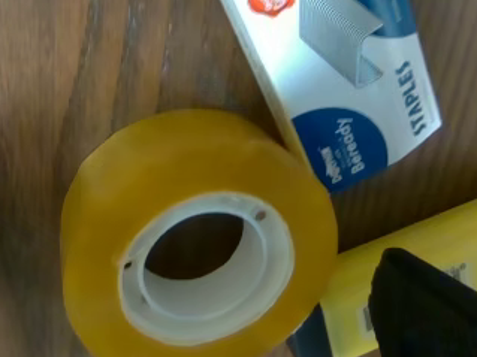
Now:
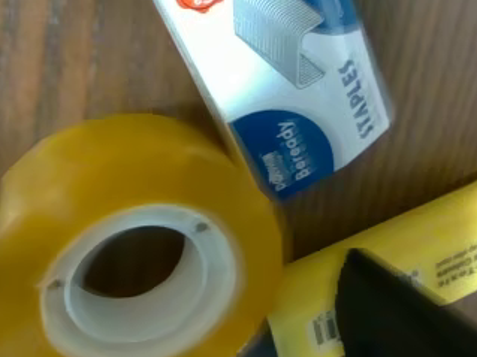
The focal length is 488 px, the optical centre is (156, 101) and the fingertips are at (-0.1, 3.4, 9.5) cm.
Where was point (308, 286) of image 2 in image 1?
[359, 274]
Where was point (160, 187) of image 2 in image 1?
[225, 177]
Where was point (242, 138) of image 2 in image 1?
[303, 133]
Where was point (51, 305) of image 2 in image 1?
[125, 284]
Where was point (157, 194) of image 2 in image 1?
[222, 184]
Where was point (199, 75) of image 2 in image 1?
[266, 74]
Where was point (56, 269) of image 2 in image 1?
[132, 250]
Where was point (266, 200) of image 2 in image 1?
[324, 192]
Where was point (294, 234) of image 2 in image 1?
[345, 226]
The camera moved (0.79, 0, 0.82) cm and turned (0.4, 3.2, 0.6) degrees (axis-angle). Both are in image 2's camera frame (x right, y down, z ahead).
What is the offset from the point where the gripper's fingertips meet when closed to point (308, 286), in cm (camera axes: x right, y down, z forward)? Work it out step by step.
In image 1: (359, 274)
Lens distortion: small
With the camera's turn undone = (359, 274) rotated by (-0.4, -3.2, -0.6) degrees = (330, 272)
Disparity in x = 330 - 308 = 22 px
Pixels from centre = 330 - 156 = 174 px
Depth = (focal length * move right - pixels from centre * move ahead) / disparity = (488 * 0.79 - 174 * 0.82) / 22 = (385.52 - 142.68) / 22 = 242.84 / 22 = 11.0 cm
Right of the camera = (x - centre x) * depth / focal length = (308 - 156) * 11.0 / 488 = 3.4 cm
Down from the camera = (y - centre y) * depth / focal length = (286 - 101) * 11.0 / 488 = 4.2 cm
From the fingertips = (right, down, depth) - fingertips = (3.4, 4.2, 11.0) - (-0.1, 3.4, 9.5) = (3.5, 0.8, 1.5) cm
Between the fingers? maybe
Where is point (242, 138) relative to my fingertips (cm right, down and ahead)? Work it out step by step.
In image 1: (303, 133)
Lens distortion: small
With the camera's turn undone = (303, 133) rotated by (-0.4, -3.2, -0.6) degrees = (274, 135)
Disparity in x = 274 - 242 = 32 px
Pixels from centre = 274 - 156 = 118 px
Depth = (focal length * move right - pixels from centre * move ahead) / disparity = (488 * 0.79 - 118 * 0.82) / 32 = (385.52 - 96.76) / 32 = 288.76 / 32 = 9.0 cm
Right of the camera = (x - centre x) * depth / focal length = (242 - 156) * 9.0 / 488 = 1.6 cm
Down from the camera = (y - centre y) * depth / focal length = (138 - 101) * 9.0 / 488 = 0.7 cm
From the fingertips = (right, down, depth) - fingertips = (1.6, 0.7, 9.0) - (-0.1, 3.4, 9.5) = (1.7, -2.7, -0.5) cm
Between the fingers? no
